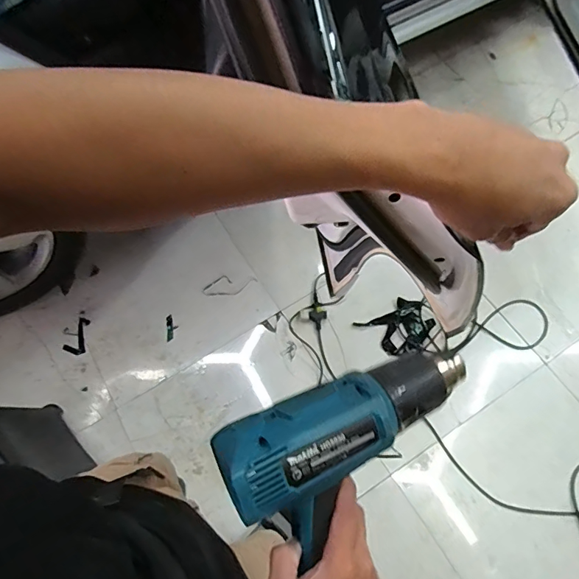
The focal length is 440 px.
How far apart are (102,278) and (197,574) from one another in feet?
4.22

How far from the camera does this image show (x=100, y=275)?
152.4 centimetres

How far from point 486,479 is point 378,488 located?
31.3cm

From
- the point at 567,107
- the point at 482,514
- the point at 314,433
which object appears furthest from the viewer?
the point at 567,107

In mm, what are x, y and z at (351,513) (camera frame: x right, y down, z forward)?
(49, 177, 349)

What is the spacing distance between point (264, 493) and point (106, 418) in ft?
4.01

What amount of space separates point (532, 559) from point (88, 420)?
4.262 ft

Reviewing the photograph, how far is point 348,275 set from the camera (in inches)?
44.30

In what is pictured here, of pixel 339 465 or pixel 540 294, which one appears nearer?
pixel 339 465

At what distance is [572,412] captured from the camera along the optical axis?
1.33 meters

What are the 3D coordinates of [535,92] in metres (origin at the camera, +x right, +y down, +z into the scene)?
(1.033, -0.826, 1.853)

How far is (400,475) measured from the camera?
1.28 meters

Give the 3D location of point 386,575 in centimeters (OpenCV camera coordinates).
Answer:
(24.7, 72.9, 112.6)

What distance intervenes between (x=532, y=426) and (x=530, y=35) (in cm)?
166.9

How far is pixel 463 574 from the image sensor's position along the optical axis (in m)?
1.16

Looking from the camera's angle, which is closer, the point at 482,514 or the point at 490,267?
the point at 482,514

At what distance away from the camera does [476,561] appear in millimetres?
1169

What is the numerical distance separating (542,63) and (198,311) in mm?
1778

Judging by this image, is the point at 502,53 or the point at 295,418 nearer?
the point at 295,418

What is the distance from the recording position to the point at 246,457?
31.5 cm

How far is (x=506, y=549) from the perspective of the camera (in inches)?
45.95

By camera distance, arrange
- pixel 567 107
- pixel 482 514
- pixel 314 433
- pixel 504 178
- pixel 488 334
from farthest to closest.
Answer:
1. pixel 567 107
2. pixel 488 334
3. pixel 482 514
4. pixel 314 433
5. pixel 504 178

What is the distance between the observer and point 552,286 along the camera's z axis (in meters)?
1.49
